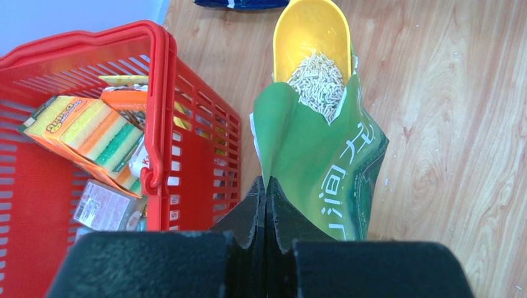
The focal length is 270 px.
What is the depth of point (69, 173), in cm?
44.1
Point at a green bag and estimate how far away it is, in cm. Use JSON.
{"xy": [322, 158], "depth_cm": 19.1}
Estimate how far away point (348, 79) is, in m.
0.20
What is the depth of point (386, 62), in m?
0.40
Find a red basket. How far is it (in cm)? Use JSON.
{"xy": [53, 66], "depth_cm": 31.7}
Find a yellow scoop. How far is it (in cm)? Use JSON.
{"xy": [312, 29], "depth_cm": 21.1}
